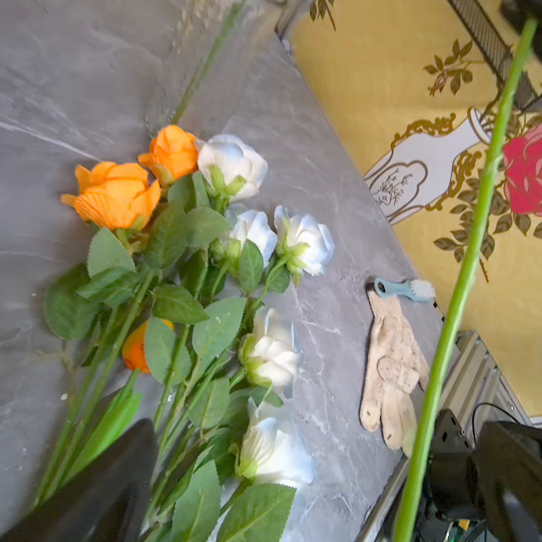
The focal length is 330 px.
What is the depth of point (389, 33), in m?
0.60
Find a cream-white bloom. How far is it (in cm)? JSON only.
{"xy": [232, 167], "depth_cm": 32.9}
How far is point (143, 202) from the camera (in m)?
0.29
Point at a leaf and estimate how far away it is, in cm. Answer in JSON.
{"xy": [258, 515], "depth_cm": 22.9}
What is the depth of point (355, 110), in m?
0.68
